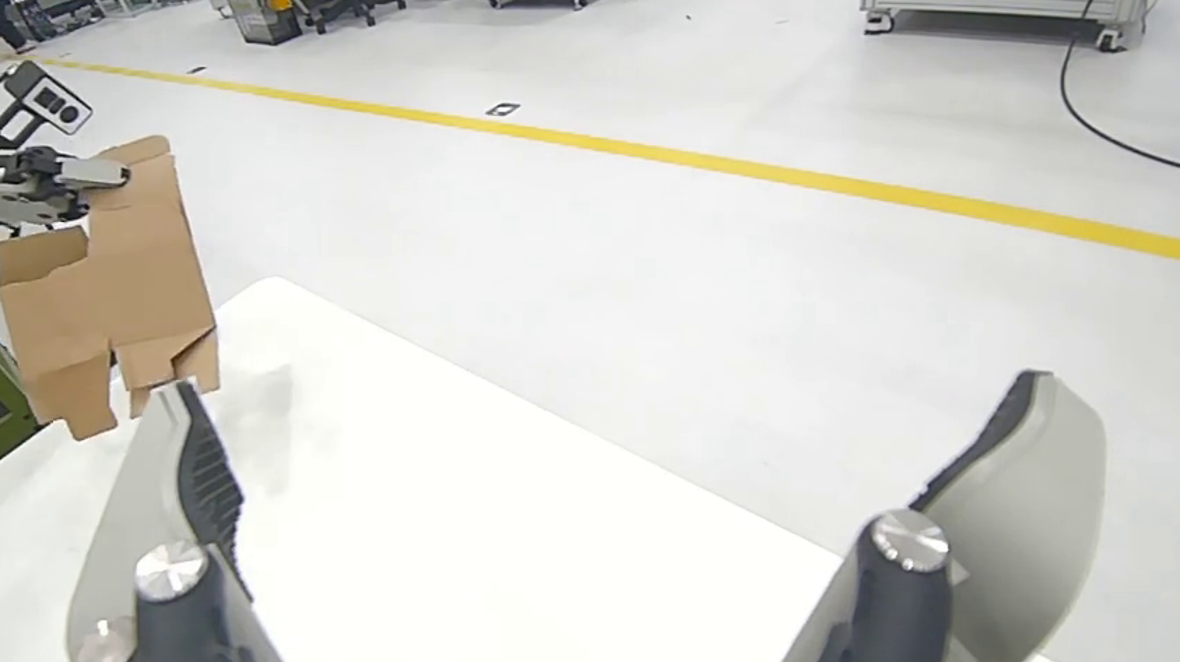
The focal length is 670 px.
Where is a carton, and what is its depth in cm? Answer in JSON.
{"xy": [112, 291], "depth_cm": 51.1}
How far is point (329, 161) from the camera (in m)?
2.522
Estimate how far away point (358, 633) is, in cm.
47.4
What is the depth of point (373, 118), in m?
2.808
